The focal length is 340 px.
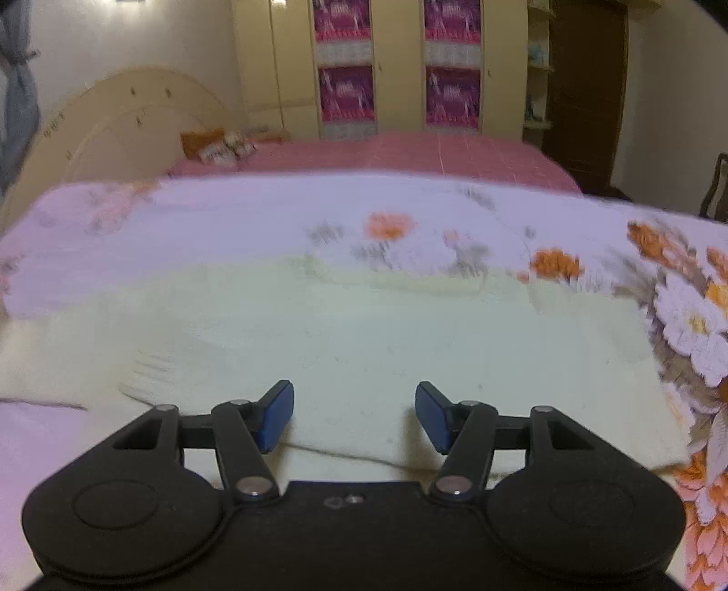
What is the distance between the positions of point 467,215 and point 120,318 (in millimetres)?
372

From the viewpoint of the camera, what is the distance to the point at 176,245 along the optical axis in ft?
1.11

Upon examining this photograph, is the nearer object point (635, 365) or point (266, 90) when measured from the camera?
point (635, 365)

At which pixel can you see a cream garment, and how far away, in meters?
[364,328], 0.236 meters

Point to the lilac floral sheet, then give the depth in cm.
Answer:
(228, 218), 37.8 cm

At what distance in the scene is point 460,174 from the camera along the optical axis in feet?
3.92

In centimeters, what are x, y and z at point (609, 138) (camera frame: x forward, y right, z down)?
(225.2, 241.5, -163.0)

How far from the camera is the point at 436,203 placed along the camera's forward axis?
1.248 feet

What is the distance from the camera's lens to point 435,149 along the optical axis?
147.7cm

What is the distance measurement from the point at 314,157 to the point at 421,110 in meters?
1.08

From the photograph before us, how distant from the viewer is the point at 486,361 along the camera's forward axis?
0.667ft

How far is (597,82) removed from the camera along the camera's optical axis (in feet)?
6.37

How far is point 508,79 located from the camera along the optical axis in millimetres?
1842

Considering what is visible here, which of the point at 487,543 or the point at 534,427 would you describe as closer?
the point at 487,543

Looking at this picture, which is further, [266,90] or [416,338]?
[266,90]

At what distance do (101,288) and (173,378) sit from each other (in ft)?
0.61

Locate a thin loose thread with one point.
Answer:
(355,457)

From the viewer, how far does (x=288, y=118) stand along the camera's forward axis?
2.25m

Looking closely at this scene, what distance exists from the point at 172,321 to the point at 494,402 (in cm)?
24.5

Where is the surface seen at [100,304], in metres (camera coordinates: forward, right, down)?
(0.267, -0.256, -0.004)
